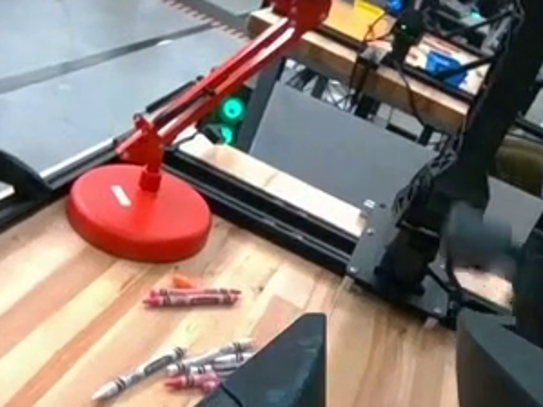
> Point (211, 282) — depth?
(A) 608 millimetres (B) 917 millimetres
A
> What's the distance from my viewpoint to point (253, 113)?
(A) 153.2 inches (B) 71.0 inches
B
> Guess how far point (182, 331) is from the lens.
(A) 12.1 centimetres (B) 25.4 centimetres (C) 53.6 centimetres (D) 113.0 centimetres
C
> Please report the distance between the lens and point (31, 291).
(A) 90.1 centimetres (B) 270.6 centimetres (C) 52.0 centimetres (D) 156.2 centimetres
C
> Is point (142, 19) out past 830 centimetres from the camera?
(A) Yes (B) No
B
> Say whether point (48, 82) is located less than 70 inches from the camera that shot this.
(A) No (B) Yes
A
